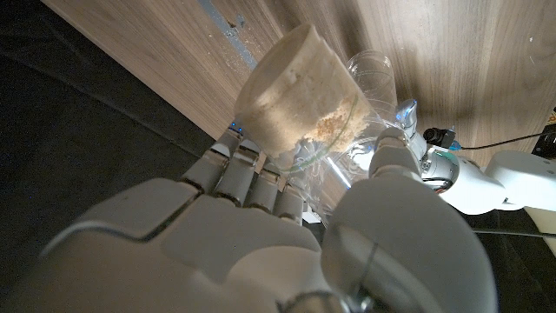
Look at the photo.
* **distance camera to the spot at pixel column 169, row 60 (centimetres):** 40
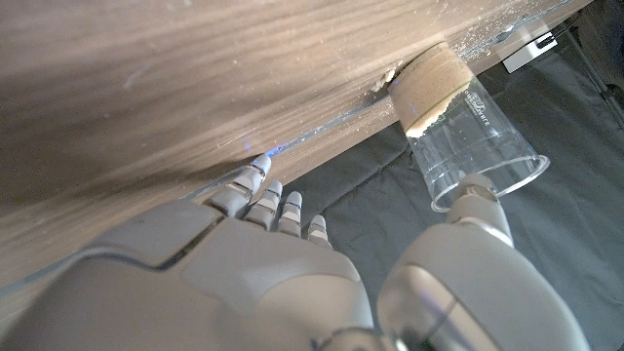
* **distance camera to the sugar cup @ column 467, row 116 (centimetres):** 18
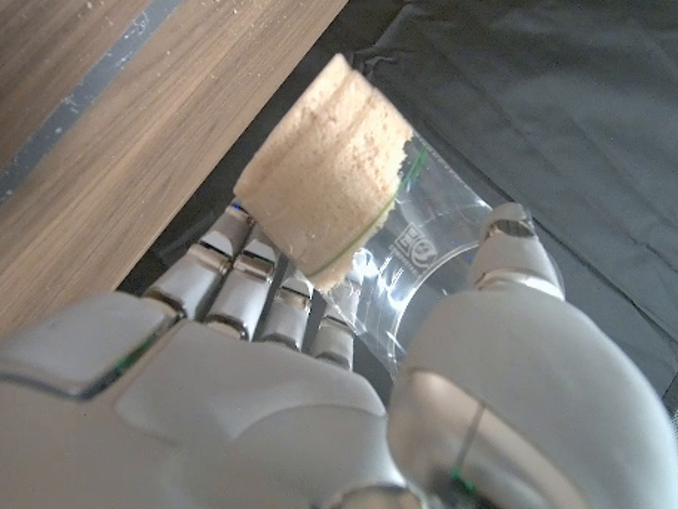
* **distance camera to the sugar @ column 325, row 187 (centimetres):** 11
